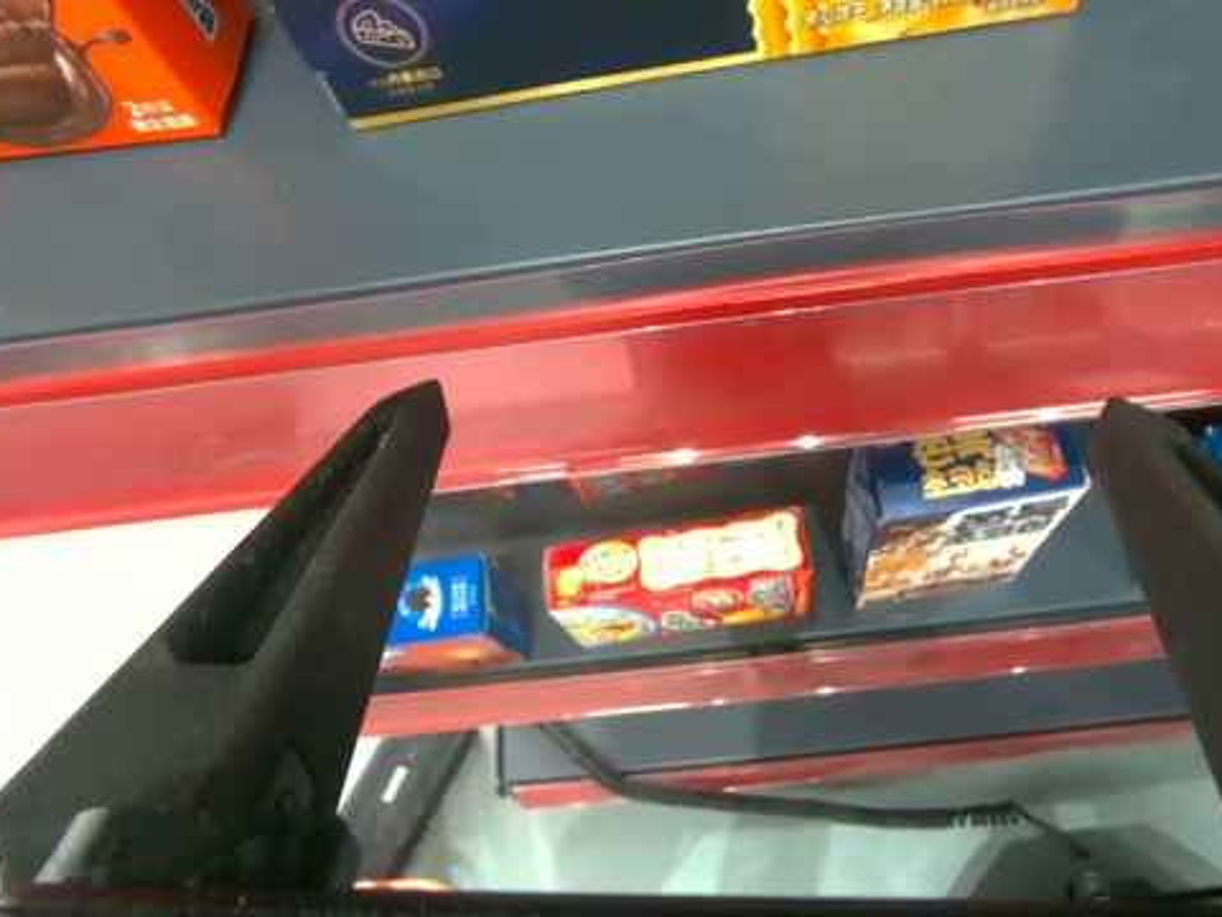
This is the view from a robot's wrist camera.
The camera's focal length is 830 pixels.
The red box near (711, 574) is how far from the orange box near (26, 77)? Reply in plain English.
The estimated distance from the red box near (711, 574) to the orange box near (26, 77) is 34.5 cm.

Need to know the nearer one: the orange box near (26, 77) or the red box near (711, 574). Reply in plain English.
Of the two, the orange box near (26, 77) and the red box near (711, 574), the one nearest the camera is the orange box.

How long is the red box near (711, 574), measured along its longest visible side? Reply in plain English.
The object referred to as the red box near (711, 574) is roughly 14.5 cm long.

